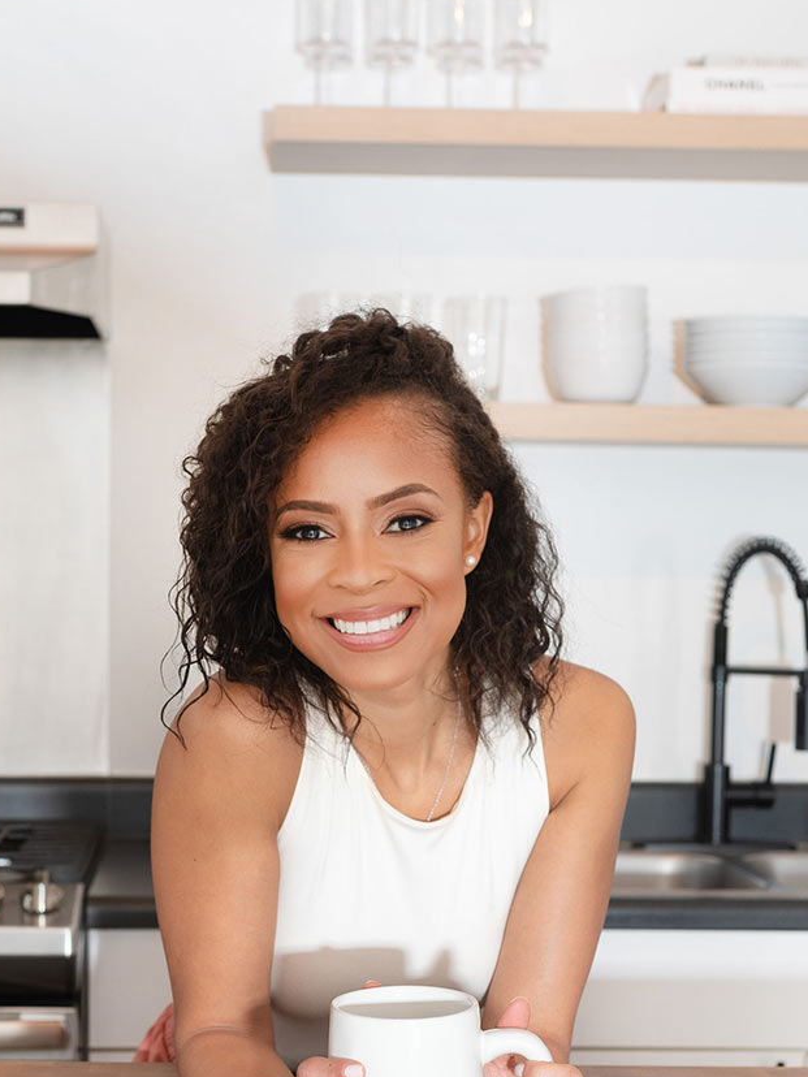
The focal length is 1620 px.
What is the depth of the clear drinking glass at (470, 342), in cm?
251.2
